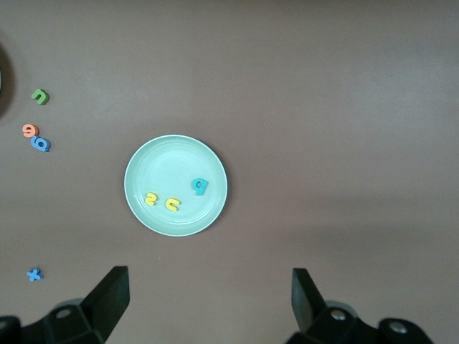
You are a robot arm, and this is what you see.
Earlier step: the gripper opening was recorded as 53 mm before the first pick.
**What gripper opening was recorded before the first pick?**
53 mm

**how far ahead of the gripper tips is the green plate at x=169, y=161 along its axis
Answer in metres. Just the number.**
0.388

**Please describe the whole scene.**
A round mint-green plate sits on a plain grey-brown surface with two yellow letter-shaped pieces and a teal one on it. More small pieces in green, orange and blue lie to the left of the plate. Two black gripper fingers show at the bottom of the photo.

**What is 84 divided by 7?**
12

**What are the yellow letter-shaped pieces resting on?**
A round mint-green plate

